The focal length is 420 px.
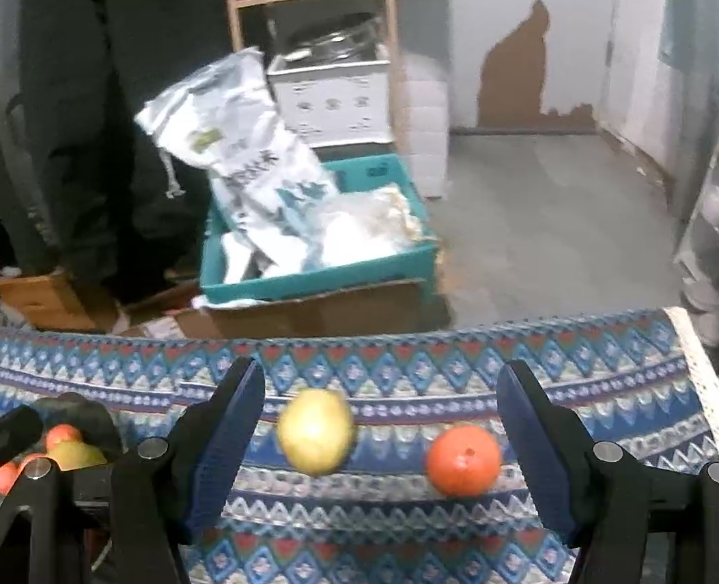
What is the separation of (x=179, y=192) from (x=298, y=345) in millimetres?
321

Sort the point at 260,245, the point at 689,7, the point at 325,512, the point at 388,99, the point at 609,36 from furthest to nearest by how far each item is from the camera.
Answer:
the point at 609,36
the point at 689,7
the point at 388,99
the point at 260,245
the point at 325,512

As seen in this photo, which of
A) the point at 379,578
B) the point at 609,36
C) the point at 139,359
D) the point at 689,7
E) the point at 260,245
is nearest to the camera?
the point at 379,578

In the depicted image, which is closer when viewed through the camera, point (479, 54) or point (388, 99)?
point (388, 99)

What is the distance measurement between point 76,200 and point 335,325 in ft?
1.570

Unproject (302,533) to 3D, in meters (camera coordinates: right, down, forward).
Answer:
(-0.053, 0.216, 0.330)

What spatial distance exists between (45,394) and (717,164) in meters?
1.428

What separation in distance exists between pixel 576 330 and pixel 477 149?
49.55 inches

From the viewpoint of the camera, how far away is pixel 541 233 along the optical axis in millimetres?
1142

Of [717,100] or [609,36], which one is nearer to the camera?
[717,100]

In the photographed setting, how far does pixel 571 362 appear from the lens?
0.410 metres

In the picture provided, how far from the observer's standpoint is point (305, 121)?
740 millimetres

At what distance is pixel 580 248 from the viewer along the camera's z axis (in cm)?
108.7

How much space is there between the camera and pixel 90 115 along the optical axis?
1.661 feet

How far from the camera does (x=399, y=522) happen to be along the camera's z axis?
1.101 ft

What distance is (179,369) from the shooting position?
455 mm

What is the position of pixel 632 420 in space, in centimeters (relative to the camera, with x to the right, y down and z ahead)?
(28.3, 14.1, 36.0)

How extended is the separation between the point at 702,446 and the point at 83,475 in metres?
0.483

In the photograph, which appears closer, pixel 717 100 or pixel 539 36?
pixel 717 100

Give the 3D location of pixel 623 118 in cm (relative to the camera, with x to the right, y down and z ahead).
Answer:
(110.5, -71.2, 140.5)

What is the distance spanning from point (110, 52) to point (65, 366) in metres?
0.465

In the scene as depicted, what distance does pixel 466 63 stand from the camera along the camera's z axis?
4.588 feet

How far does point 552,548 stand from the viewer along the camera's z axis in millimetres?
296
